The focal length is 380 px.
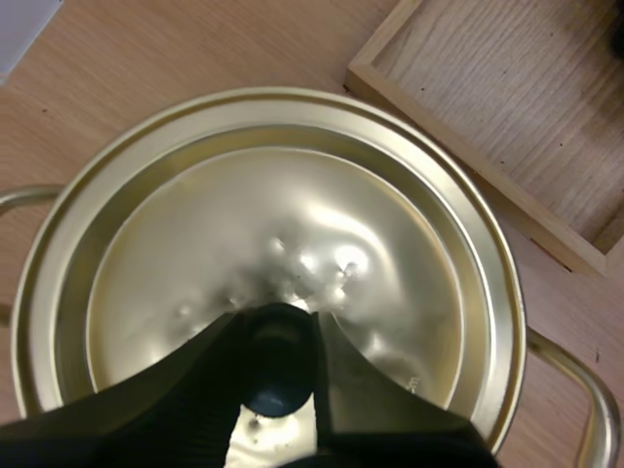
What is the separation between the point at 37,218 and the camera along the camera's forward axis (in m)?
0.209

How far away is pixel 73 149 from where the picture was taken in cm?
20.7

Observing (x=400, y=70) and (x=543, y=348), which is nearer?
(x=543, y=348)

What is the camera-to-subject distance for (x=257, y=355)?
0.380 feet

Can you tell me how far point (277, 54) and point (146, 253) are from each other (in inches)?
5.06

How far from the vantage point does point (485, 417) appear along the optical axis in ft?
0.439

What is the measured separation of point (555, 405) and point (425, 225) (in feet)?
0.490

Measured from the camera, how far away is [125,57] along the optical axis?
0.674ft

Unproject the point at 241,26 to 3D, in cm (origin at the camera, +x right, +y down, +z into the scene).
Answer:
(-4.2, -11.1, 20.4)

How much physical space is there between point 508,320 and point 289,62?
16.4 centimetres

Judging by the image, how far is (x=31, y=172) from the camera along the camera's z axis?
0.683 ft

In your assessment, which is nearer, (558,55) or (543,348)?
(543,348)

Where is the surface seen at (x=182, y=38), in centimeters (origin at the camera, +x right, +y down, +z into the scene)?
(-7.4, -10.5, 20.4)

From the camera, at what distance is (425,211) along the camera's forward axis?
0.137m

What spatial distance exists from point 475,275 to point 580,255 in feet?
0.270

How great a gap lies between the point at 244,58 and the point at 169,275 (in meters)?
0.127

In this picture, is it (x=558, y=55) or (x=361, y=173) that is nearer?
(x=361, y=173)

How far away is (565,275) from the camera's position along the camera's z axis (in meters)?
0.204

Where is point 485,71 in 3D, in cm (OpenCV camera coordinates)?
(8.6, -8.2, 19.3)

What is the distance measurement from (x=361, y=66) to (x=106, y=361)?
0.166m

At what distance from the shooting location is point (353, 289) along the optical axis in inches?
5.72
